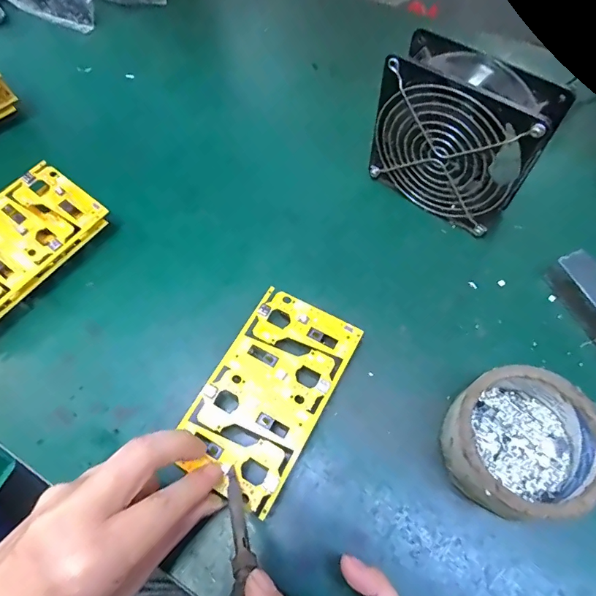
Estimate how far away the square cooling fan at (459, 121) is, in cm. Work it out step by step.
Edge pixels: (385, 61), (547, 145)
Physical size ~ 14.2 cm
Size in pixels = sqrt((547 - 385)**2 + (145 - 61)**2) = 182 px
Focal length ~ 420 px
Distance = focal length * physical size / size in pixels = 420 * 14.2 / 182 = 32.8 cm
